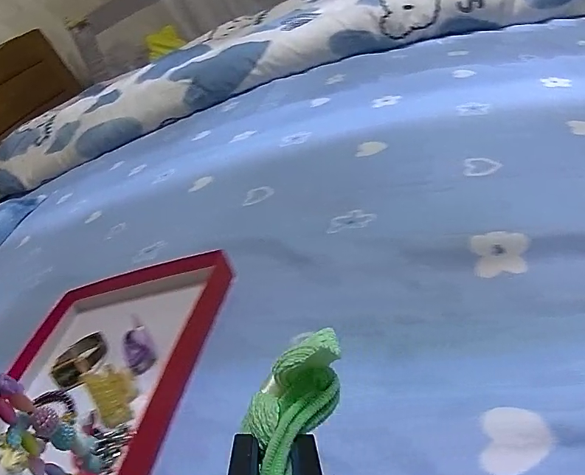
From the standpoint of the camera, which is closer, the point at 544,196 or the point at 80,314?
the point at 544,196

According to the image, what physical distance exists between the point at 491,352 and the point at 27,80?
1.89m

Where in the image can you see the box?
[82,408]

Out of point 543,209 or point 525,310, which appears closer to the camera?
point 525,310

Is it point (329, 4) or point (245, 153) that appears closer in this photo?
point (245, 153)

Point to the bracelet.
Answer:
[42, 437]

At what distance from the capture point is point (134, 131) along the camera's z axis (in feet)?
3.67

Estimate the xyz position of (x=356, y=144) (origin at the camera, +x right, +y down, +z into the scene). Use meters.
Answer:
(0.078, -0.116, 0.547)

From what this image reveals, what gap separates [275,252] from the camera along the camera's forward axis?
409 millimetres

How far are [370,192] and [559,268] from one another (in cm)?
21.1

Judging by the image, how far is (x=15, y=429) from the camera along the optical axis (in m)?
0.14

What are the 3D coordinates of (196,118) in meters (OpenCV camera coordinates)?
(-0.217, -0.284, 1.022)

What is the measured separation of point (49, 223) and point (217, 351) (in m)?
0.72

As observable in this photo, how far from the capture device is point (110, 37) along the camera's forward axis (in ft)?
5.67

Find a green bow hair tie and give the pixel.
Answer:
(296, 408)

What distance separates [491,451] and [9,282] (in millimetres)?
791

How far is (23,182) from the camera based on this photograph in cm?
123.6

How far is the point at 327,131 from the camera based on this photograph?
0.62 m

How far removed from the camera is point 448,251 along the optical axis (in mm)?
321

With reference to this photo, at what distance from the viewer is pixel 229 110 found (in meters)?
0.95
